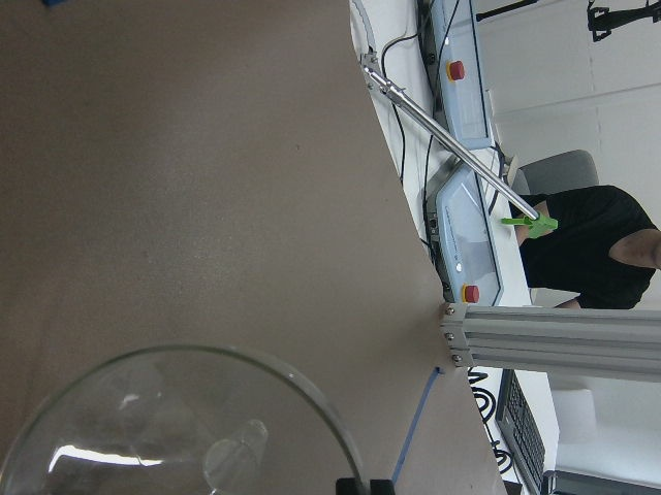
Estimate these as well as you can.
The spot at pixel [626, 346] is 6.5 inches above the table.
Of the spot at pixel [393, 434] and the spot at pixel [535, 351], the spot at pixel [535, 351] is higher.
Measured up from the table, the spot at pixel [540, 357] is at 3.7 inches.
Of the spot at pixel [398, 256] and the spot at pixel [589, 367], the spot at pixel [398, 256] is lower.
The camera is 7.5 inches above the table.
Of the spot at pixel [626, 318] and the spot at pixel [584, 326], the spot at pixel [584, 326] is lower.
